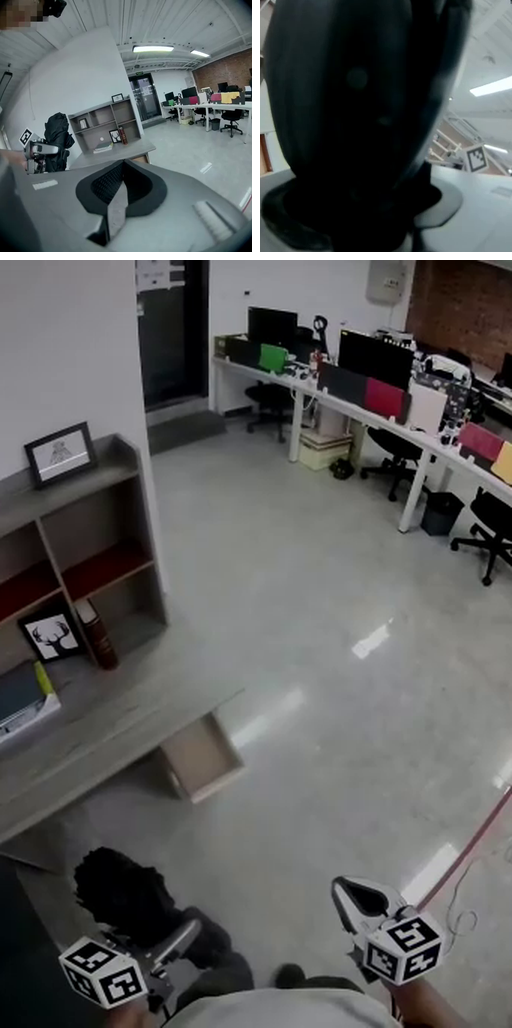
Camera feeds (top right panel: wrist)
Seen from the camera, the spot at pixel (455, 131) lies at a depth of 5.23 m.
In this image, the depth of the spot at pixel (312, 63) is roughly 0.05 m.
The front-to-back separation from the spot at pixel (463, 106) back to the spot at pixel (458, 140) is 1.35 m.
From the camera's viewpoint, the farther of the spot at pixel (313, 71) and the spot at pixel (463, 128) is the spot at pixel (463, 128).
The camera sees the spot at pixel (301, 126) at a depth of 0.06 m.
